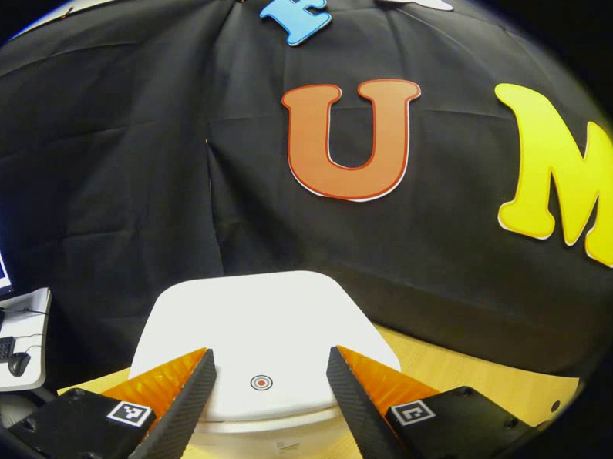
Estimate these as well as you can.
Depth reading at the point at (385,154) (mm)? The camera is 420 mm from the point at (385,154).
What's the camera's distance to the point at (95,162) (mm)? 464 mm, roughly.
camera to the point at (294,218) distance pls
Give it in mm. Roughly 560 mm.
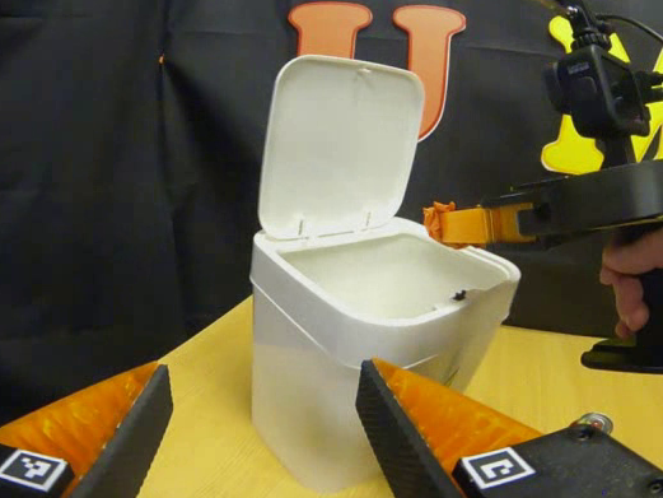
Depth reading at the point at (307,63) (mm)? The camera is 296 mm from the point at (307,63).
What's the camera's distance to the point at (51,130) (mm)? 544 mm, roughly.
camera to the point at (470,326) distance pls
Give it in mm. Roughly 294 mm.
